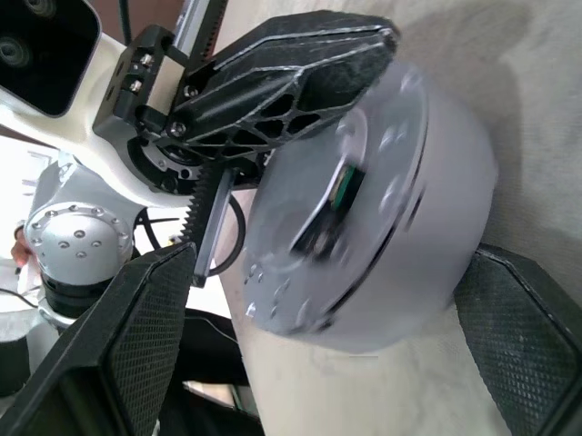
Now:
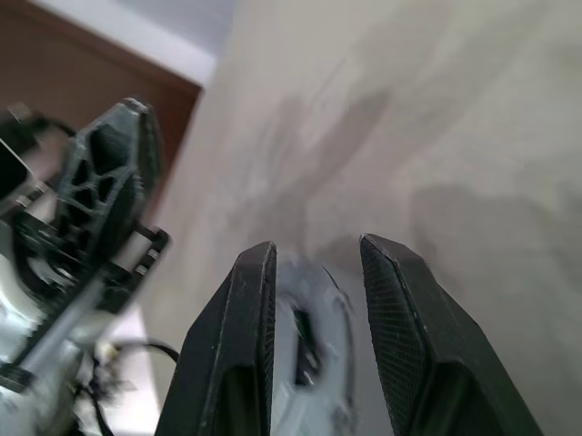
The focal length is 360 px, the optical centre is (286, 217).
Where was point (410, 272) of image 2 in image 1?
on the gripper
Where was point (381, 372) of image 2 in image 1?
on the gripper
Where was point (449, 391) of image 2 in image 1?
on the gripper
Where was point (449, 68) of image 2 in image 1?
out of view
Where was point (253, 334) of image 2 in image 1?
on the gripper
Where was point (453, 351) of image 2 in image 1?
on the gripper
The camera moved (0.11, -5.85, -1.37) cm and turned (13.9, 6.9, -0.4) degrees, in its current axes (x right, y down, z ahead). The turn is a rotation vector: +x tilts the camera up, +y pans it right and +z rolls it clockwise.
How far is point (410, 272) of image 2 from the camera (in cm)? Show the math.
Match in image 1: it moves with the camera, so can't triangulate
Estimated depth ≈ 7.5 cm
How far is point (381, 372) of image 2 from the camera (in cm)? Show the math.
Match in image 1: it moves with the camera, so can't triangulate
Estimated depth ≈ 8.3 cm
